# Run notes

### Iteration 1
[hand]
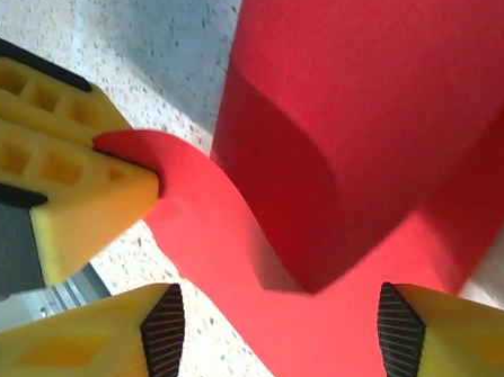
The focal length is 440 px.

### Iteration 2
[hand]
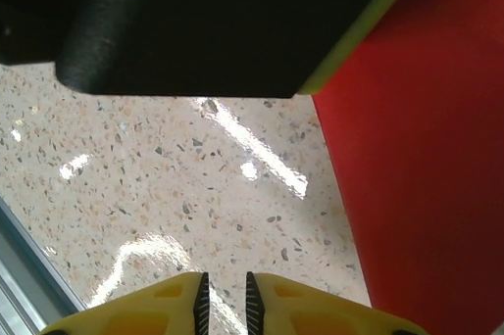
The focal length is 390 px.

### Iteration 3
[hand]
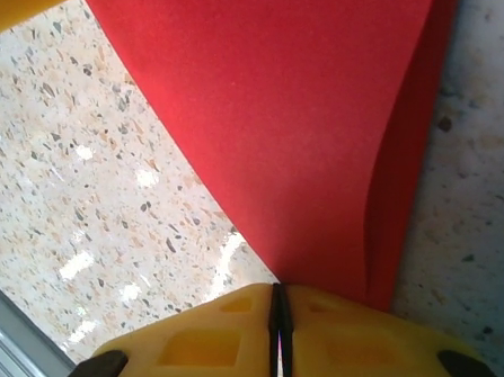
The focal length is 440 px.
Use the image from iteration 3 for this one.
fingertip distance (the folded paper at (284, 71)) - 0.051 m
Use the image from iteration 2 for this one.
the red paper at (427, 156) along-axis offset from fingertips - 0.013 m
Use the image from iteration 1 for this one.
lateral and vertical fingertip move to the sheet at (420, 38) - right 0.031 m and up 0.050 m
